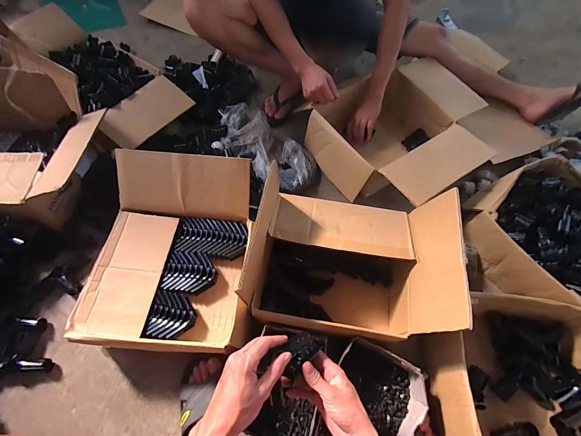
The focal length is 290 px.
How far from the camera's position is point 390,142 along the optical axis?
934 millimetres

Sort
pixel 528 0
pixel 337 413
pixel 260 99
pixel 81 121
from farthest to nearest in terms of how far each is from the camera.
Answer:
pixel 528 0 → pixel 260 99 → pixel 81 121 → pixel 337 413

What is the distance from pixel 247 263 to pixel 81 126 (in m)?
0.64

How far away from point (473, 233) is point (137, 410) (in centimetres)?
85.5

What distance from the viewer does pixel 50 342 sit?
0.68 meters

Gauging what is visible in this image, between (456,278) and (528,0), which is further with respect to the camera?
(528,0)

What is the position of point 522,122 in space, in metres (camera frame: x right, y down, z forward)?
(0.738, -0.305, 0.904)

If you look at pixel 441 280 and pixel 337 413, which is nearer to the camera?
pixel 337 413

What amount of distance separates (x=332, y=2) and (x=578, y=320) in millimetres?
1170

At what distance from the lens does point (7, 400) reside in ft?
2.04

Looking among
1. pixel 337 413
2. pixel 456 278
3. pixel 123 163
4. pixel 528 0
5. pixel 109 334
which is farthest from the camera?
pixel 528 0

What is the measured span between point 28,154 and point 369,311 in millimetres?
918

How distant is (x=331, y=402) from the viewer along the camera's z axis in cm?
44.1

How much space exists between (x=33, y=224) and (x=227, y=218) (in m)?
0.48

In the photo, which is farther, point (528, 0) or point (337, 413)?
point (528, 0)

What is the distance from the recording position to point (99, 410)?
0.62 metres

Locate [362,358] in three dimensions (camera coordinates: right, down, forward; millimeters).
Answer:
(160, 309, 652)

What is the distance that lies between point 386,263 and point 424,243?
0.16 metres

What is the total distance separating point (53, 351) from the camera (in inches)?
26.17

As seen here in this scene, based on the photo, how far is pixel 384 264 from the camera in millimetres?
726

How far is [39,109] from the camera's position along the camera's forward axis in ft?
2.59

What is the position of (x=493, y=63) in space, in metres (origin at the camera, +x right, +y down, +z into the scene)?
(0.703, -0.535, 0.983)

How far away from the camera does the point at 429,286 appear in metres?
0.54
